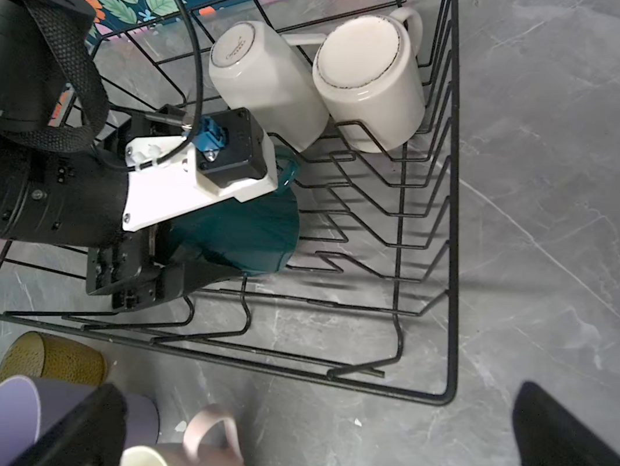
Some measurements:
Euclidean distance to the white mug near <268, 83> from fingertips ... 272 millimetres
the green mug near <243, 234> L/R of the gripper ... Left
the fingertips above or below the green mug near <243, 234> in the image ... Below
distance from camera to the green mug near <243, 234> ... 278 millimetres
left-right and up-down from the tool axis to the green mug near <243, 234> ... Left 47 millimetres; down 68 millimetres
